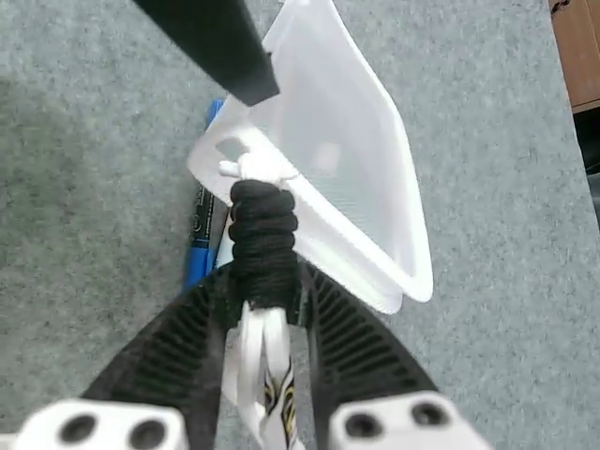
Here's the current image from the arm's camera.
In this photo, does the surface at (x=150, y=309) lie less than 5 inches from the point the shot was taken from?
No.
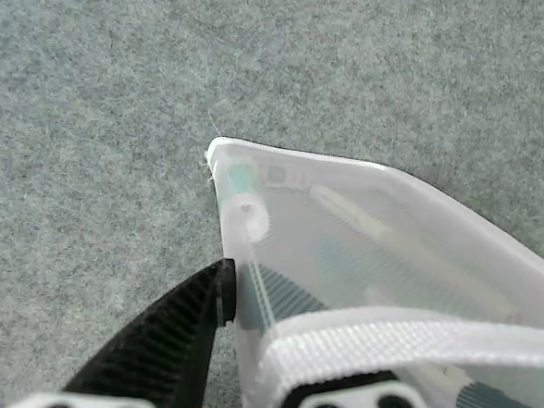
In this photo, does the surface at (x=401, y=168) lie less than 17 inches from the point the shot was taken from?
Yes.
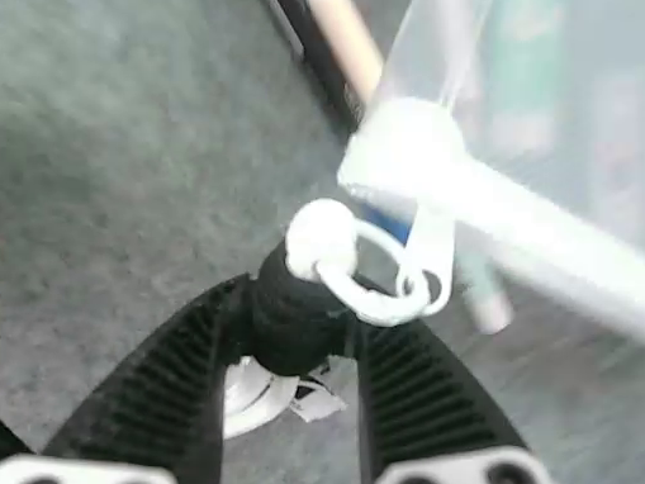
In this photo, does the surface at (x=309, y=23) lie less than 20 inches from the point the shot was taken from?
Yes.
